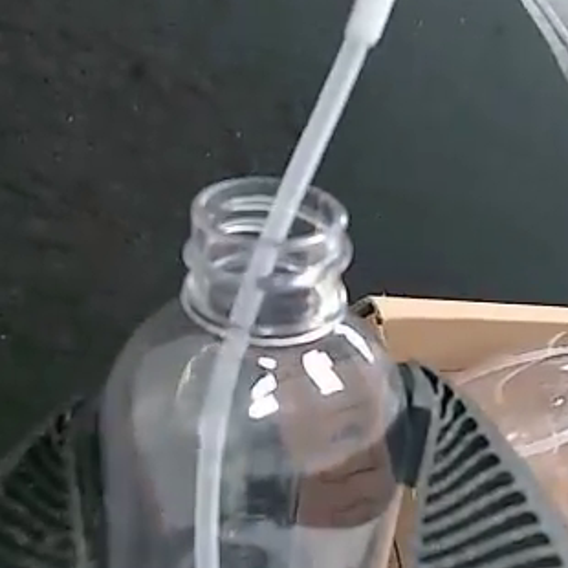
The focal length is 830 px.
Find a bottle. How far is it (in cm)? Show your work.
Location: (310, 484)
Opposite edges: (105, 459), (389, 459)
Size in pixels = 389 - 105 = 284 px
Actual size ~ 4.2 cm
Distance = focal length * actual size / size in pixels = 830 * 4.2 / 284 = 12.3 cm
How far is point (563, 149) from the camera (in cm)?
44.9
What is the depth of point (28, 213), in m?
0.231
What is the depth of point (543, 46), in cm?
48.2
